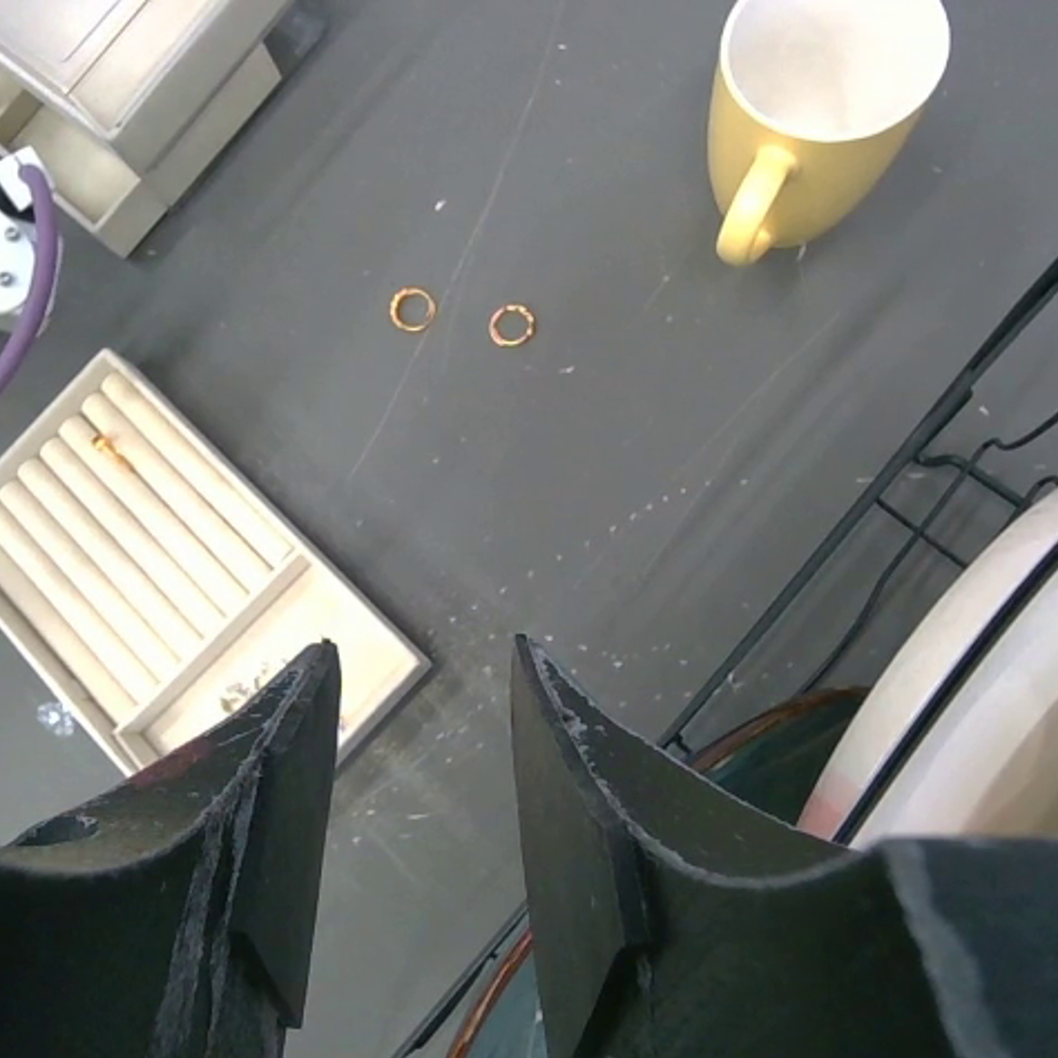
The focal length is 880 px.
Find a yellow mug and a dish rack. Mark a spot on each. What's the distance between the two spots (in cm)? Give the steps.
Yellow mug: at (826, 83), depth: about 37.8 cm
Dish rack: at (974, 485), depth: about 38.5 cm
Difference across the image: about 18.8 cm
Depth difference = 38.5 - 37.8 = 0.7 cm
Total distance = sqrt(difference across the image^2 + depth difference^2) = sqrt(18.8^2 + 0.7^2) = 18.8 cm
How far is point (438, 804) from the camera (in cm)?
40.1
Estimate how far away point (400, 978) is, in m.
0.390
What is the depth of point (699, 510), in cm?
40.4
